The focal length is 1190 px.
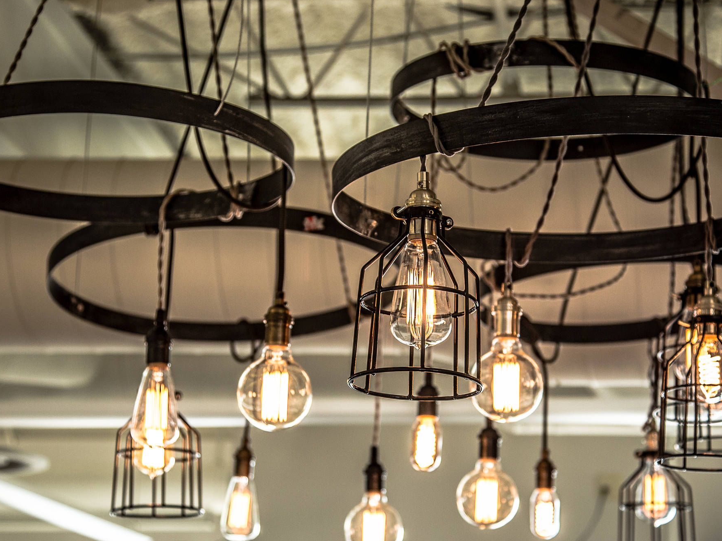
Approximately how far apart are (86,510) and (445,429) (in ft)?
8.61

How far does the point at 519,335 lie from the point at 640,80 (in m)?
2.87

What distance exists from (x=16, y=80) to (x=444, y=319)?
348cm

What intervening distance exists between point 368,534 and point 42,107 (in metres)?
1.43

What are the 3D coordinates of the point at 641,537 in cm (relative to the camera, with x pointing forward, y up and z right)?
(752, -171, 179)

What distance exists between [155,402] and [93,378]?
3466 millimetres

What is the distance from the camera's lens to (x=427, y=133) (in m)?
1.59

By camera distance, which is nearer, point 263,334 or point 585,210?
point 263,334

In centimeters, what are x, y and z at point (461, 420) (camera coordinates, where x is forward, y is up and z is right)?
(555, -71, 47)

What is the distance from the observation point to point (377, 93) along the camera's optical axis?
18.7 ft

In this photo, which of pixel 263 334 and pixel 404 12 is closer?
pixel 263 334

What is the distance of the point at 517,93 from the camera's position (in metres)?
5.38

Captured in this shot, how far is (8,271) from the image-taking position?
3.99m

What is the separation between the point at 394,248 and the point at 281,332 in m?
0.72

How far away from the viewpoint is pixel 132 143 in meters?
5.59

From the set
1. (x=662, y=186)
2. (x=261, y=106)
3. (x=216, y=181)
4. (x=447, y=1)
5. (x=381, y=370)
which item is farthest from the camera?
(x=261, y=106)

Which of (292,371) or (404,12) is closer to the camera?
(292,371)

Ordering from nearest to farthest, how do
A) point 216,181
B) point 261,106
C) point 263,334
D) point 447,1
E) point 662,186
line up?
point 216,181 → point 263,334 → point 662,186 → point 447,1 → point 261,106

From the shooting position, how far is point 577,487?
25.9 feet

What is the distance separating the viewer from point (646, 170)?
3.86 m

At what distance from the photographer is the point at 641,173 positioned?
12.6 feet

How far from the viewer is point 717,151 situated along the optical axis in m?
3.77

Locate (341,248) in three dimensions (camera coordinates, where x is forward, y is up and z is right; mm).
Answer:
(3493, 64, -58)
